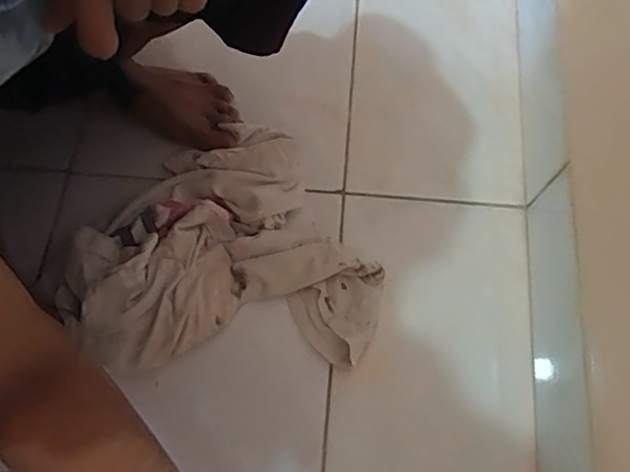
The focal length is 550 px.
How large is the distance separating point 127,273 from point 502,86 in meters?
0.462

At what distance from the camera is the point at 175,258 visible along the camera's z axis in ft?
1.722

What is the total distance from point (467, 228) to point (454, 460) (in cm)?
23.1

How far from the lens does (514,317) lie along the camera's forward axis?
1.785ft

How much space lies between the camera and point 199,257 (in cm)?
53.2

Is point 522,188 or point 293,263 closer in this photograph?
point 293,263

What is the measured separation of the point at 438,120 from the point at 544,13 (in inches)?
6.07

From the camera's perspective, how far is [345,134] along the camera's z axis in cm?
61.2

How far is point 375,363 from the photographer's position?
0.527 metres

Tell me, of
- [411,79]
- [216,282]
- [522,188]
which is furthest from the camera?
[411,79]

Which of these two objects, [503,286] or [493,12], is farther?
[493,12]

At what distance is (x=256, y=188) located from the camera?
548 millimetres

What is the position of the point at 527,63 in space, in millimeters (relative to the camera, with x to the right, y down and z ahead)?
(243, -198, 626)

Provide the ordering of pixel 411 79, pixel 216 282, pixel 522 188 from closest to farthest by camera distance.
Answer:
pixel 216 282 < pixel 522 188 < pixel 411 79

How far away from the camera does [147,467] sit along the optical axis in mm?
334

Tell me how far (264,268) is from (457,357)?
20.9 centimetres

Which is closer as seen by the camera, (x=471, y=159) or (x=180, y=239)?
(x=180, y=239)

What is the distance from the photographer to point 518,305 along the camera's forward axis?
54.8 cm

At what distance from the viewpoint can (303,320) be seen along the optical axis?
53.4 cm

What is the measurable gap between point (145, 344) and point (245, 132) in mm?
250

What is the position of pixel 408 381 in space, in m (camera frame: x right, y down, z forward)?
(0.089, 0.140, 0.524)

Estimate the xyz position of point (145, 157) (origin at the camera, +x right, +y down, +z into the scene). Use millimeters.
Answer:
(-194, -90, 626)

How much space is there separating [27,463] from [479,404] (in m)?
0.379
